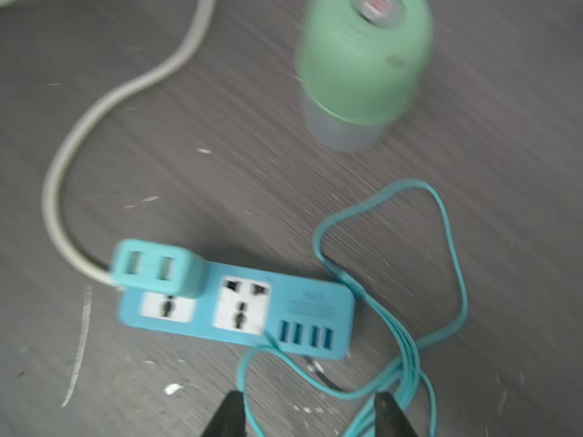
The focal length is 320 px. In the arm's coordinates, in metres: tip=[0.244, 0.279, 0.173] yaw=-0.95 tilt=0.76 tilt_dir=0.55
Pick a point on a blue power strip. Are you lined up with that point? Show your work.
Blue power strip: pixel (186, 295)
Spot straight below the gripper: (311, 358)
Error right in the picture ~ -0.079 m
Error up in the picture ~ 0.038 m
Picture right, in the arm's axes = (cos(yaw), sin(yaw)) = (cos(-0.95), sin(-0.95)) = (0.582, -0.813)
Picture up, in the arm's axes = (-sin(yaw), cos(yaw)) = (0.813, 0.582)
Move = error right * picture right + error up * picture up = -0.079 * (0.582, -0.813) + 0.038 * (0.813, 0.582) = (-0.015, 0.086) m
New position = tip + move = (0.244, 0.279) + (-0.015, 0.086) = (0.229, 0.365) m
Distance to move = sqrt((-0.015)**2 + 0.086**2) = 0.087 m
Lined up (within 0.02 m)? 0.087 >= 0.02, so no
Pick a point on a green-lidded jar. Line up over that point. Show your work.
Green-lidded jar: pixel (365, 46)
Spot straight below the gripper: (311, 358)
Error right in the picture ~ 0.024 m
Error up in the picture ~ 0.168 m
Picture right, in the arm's axes = (cos(yaw), sin(yaw)) = (cos(-0.95), sin(-0.95)) = (0.582, -0.813)
Picture up, in the arm's axes = (-sin(yaw), cos(yaw)) = (0.813, 0.582)
Move = error right * picture right + error up * picture up = 0.024 * (0.582, -0.813) + 0.168 * (0.813, 0.582) = (0.151, 0.078) m
New position = tip + move = (0.244, 0.279) + (0.151, 0.078) = (0.395, 0.357) m
Distance to move = sqrt(0.151**2 + 0.078**2) = 0.170 m
Lined up to begin with (within 0.02 m)? 0.170 >= 0.02, so no
